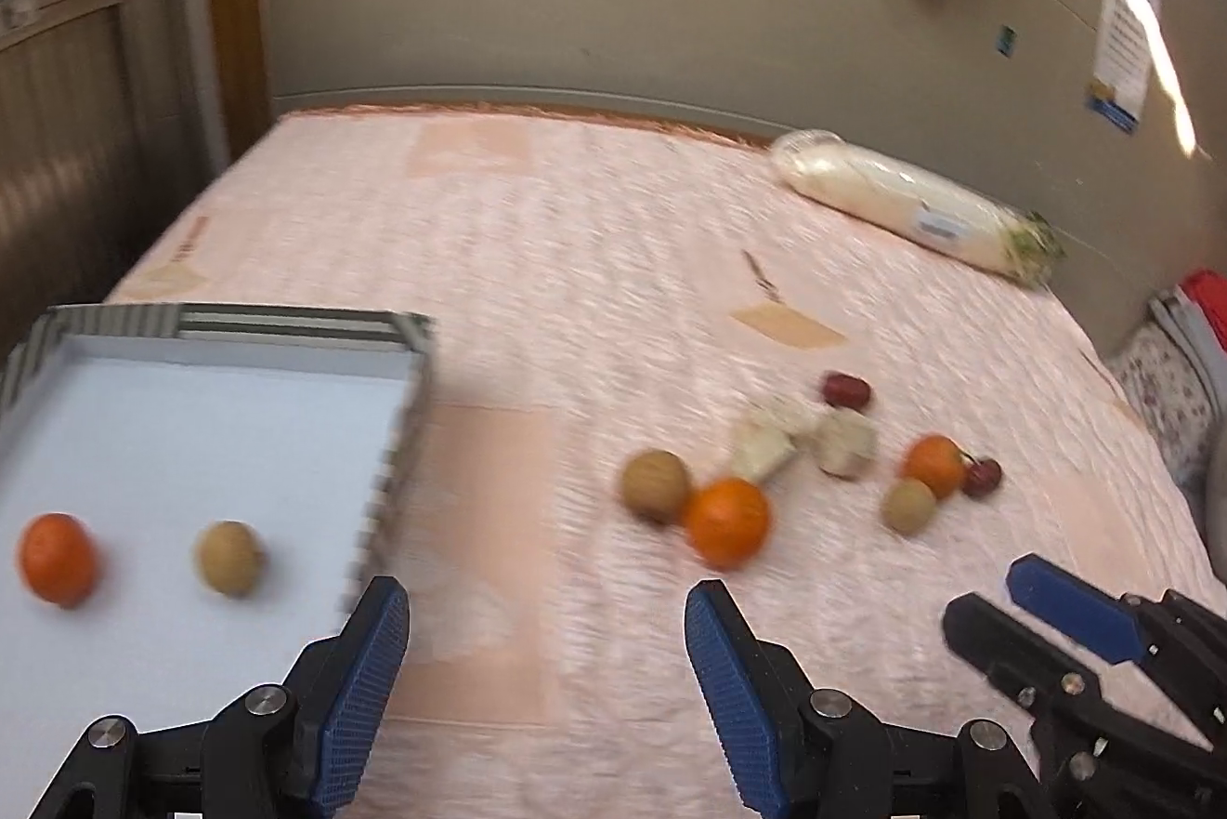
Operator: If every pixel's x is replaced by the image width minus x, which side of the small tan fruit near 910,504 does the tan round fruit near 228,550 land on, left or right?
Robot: right
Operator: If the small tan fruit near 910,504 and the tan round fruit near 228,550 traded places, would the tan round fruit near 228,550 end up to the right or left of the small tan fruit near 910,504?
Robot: right
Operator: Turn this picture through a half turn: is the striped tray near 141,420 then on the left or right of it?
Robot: right
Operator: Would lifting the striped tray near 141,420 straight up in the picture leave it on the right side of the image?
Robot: no
